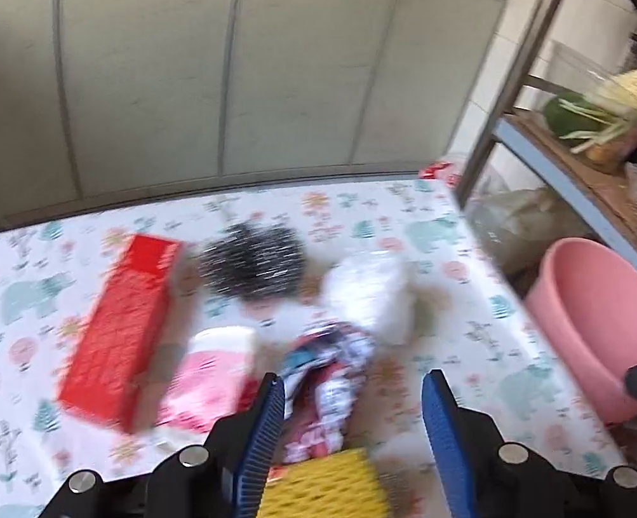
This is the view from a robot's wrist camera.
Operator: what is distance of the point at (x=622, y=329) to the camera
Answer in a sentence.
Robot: From where the picture was taken, the point at (x=622, y=329) is about 40.4 cm away.
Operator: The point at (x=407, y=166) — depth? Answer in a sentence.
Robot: The distance from the camera to the point at (x=407, y=166) is 131.0 cm.
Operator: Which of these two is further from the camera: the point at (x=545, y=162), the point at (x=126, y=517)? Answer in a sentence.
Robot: Looking at the point at (x=545, y=162) and the point at (x=126, y=517), the one further back is the point at (x=545, y=162).
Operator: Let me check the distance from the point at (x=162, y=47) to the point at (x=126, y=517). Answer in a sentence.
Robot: The 3D distance between the point at (x=162, y=47) and the point at (x=126, y=517) comes to 90.7 cm.
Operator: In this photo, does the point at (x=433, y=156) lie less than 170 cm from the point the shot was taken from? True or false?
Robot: true
